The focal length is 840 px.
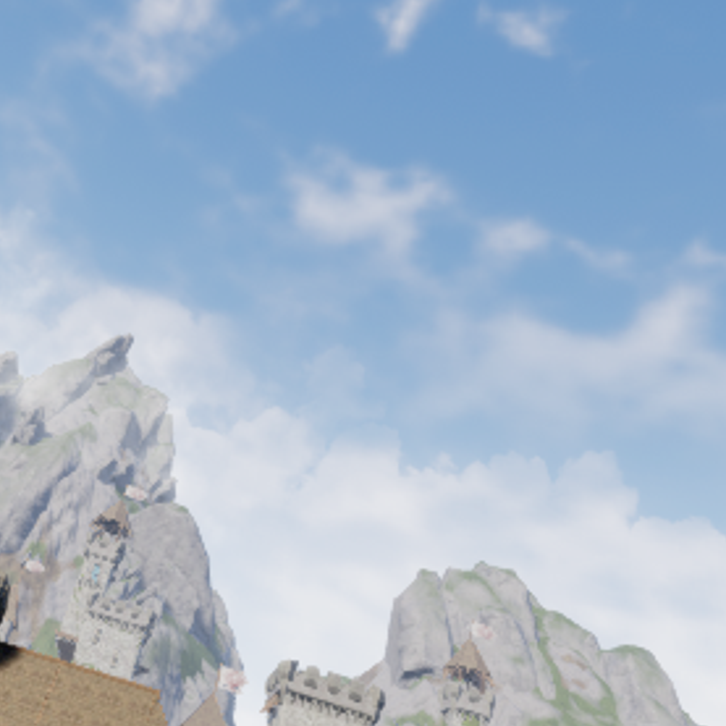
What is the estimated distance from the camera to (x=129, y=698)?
171ft

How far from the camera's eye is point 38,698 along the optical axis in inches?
1962

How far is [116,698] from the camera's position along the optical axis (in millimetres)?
51876

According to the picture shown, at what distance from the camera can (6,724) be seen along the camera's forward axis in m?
47.8

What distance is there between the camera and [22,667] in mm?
51093

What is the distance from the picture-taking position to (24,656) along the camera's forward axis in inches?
2036
